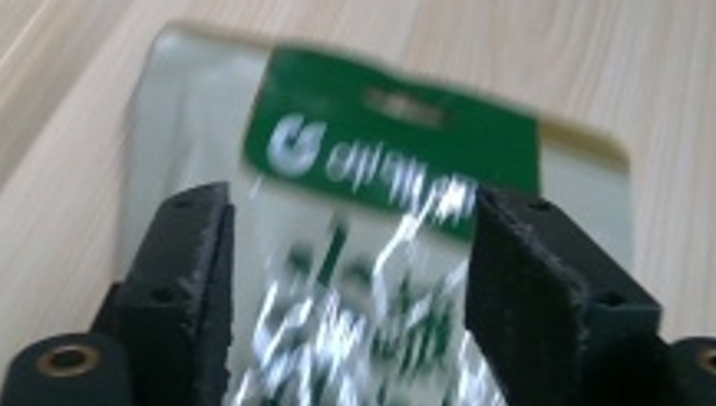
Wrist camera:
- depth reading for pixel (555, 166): 190 mm
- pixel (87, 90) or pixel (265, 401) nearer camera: pixel (265, 401)
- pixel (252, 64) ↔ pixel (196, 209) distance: 89 mm
